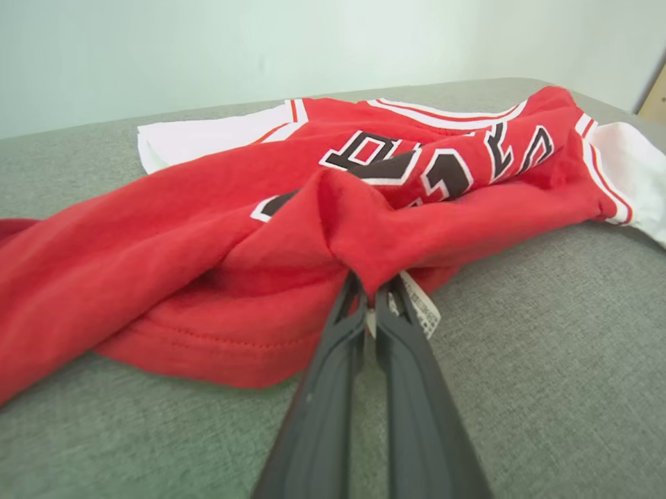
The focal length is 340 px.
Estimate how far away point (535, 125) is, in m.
0.20
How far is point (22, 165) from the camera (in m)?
0.20
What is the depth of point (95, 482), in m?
0.09
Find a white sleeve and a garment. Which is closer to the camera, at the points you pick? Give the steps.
White sleeve: pixel (176, 143), depth ≈ 21.8 cm
Garment: pixel (180, 274), depth ≈ 11.7 cm
Depths: 11.7 < 21.8
Closer: garment
